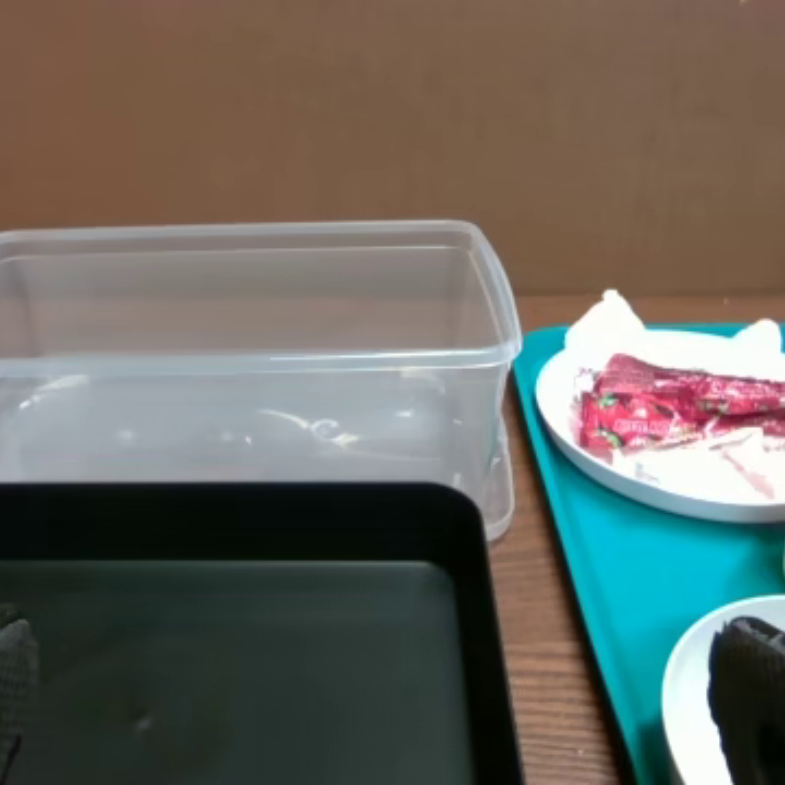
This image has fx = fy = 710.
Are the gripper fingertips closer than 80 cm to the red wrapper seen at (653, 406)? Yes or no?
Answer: Yes
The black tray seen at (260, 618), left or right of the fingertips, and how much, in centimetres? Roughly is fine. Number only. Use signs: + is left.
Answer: 5
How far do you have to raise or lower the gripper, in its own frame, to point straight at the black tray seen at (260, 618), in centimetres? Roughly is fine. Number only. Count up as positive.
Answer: -15
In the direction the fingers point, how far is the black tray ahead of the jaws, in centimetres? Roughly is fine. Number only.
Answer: 16
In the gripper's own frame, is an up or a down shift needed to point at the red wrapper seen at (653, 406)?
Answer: down
